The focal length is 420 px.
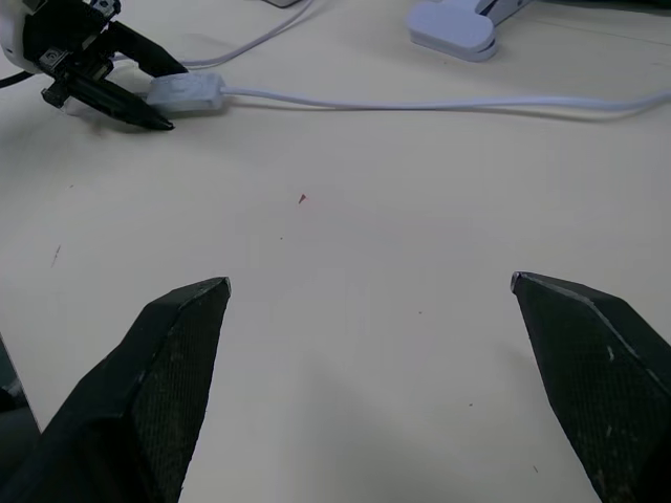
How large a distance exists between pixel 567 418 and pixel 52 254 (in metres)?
0.288

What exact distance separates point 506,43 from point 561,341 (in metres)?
0.294

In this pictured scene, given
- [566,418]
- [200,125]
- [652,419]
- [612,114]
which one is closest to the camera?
[652,419]

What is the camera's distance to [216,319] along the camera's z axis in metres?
0.094

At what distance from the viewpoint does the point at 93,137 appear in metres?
0.330

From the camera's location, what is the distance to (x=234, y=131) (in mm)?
299

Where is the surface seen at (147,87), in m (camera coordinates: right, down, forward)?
(-0.161, -0.144, 0.359)

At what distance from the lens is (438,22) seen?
30.3 centimetres

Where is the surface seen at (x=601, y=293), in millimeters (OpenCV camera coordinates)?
(51, 8, 77)

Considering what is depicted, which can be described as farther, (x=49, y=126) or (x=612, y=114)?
(x=49, y=126)

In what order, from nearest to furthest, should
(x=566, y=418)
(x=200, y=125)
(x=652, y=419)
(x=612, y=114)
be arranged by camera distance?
(x=652, y=419) < (x=566, y=418) < (x=612, y=114) < (x=200, y=125)

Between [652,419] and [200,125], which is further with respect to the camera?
[200,125]

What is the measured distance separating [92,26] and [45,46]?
35 mm

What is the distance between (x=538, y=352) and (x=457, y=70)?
0.845 ft

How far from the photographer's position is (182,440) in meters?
0.071

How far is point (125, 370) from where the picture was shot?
0.061m

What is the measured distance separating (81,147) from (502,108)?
1.035ft

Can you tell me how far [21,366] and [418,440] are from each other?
0.207 metres

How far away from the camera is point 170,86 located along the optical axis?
31.5cm

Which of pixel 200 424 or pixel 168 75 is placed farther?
pixel 168 75

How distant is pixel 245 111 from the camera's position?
311mm

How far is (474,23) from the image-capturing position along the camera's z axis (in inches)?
11.43

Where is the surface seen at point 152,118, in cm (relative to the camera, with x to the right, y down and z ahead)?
(-13.4, -10.0, 30.9)
